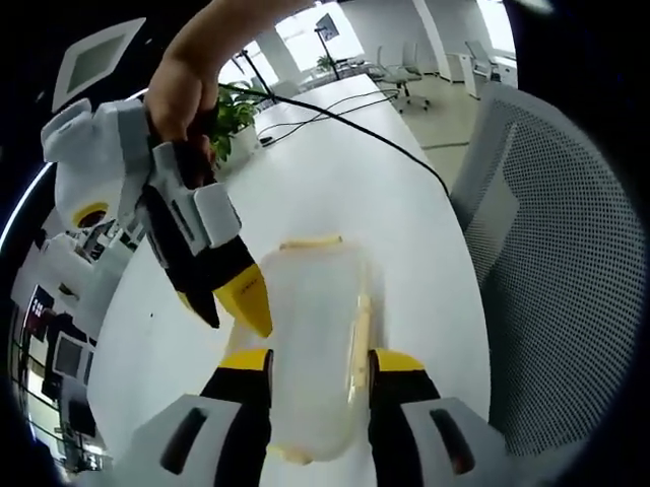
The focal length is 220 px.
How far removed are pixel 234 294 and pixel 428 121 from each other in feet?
9.216

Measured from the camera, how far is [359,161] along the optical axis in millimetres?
383

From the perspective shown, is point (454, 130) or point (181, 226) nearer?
point (181, 226)

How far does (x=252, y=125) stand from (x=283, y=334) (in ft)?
2.171

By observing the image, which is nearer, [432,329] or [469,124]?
[432,329]

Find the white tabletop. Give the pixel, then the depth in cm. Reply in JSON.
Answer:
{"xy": [406, 223], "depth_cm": 25.3}

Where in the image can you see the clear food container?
(317, 345)

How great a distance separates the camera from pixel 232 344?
23.7 cm

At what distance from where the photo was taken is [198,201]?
0.087 metres

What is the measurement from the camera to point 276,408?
0.567 ft

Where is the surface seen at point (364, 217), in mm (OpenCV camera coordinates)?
(58, -46, 288)

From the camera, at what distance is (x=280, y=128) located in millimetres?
790

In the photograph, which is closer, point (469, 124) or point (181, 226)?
point (181, 226)

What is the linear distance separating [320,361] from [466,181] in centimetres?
27.0

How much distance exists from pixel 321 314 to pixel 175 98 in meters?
0.228

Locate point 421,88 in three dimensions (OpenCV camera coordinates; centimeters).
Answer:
(191.5, -310.0, 289.0)

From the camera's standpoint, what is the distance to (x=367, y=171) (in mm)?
354

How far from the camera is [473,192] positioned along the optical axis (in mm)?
213

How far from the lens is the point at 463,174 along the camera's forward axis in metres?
0.216
